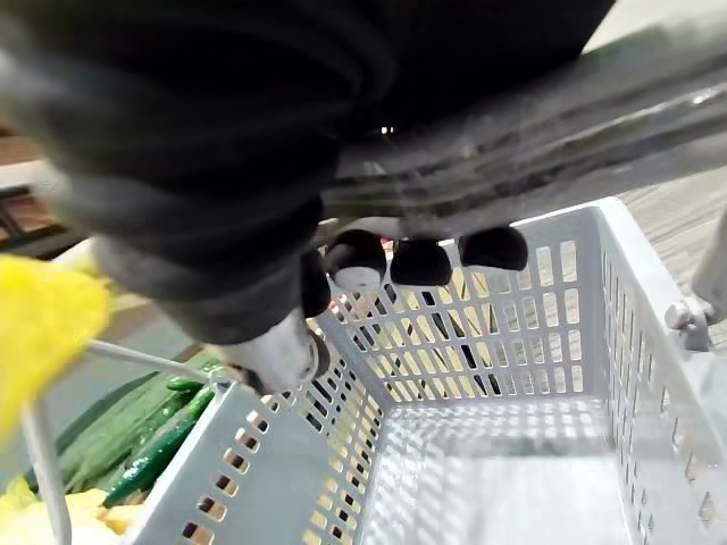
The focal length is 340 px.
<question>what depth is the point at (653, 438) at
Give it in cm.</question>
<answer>16.2 cm</answer>
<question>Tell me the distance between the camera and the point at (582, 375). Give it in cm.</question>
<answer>30.4 cm</answer>
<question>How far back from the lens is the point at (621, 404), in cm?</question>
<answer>23.1 cm</answer>
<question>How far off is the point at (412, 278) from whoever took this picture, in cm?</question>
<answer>12.2 cm</answer>
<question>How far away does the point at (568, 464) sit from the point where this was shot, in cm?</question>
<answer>28.2 cm</answer>
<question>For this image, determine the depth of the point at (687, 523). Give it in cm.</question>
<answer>12.6 cm</answer>
